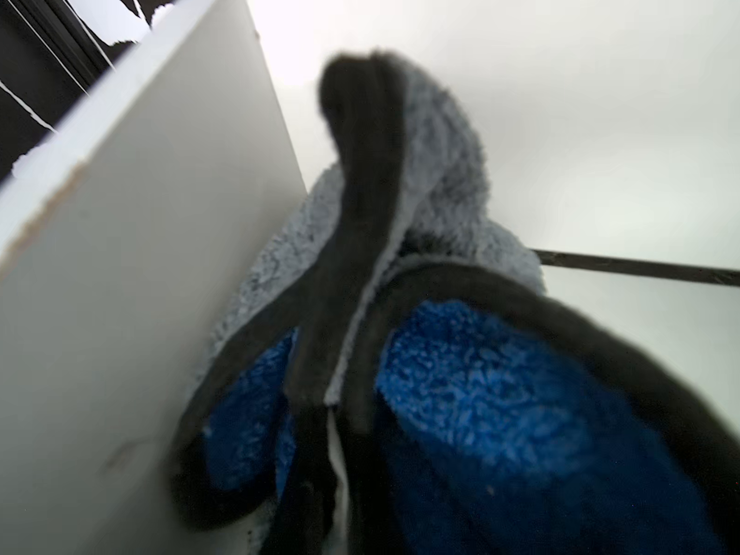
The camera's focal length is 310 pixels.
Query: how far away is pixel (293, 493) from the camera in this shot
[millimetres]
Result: 65 millimetres
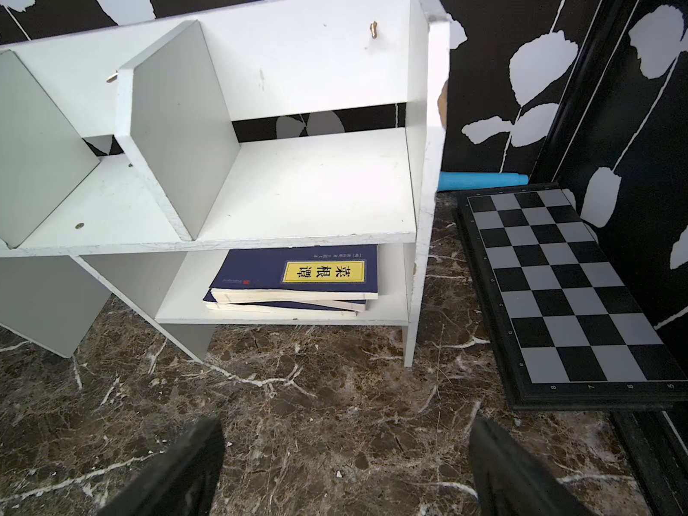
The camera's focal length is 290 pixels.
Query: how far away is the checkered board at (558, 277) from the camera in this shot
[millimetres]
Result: 414 millimetres
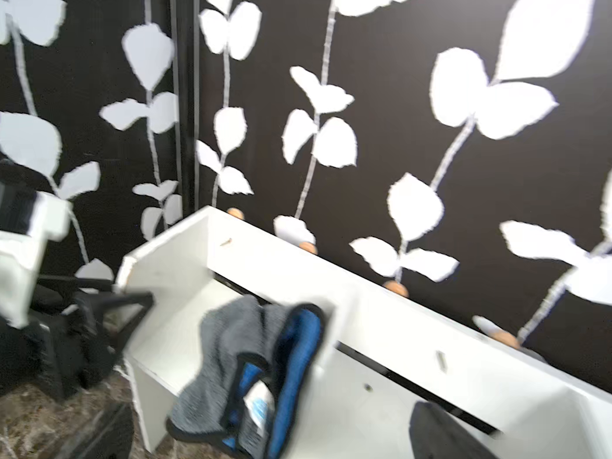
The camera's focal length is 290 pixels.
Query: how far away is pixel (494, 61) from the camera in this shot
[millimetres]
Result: 382 millimetres
